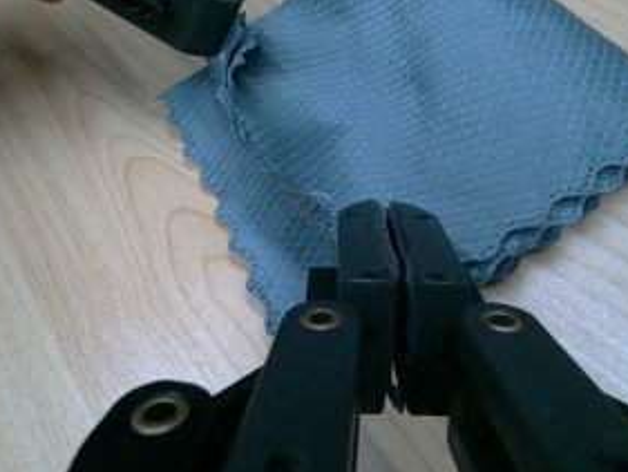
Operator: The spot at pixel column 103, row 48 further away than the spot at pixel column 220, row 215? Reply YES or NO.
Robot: YES
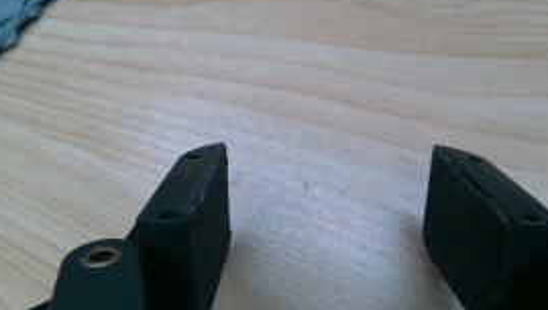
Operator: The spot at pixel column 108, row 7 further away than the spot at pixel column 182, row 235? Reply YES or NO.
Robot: YES
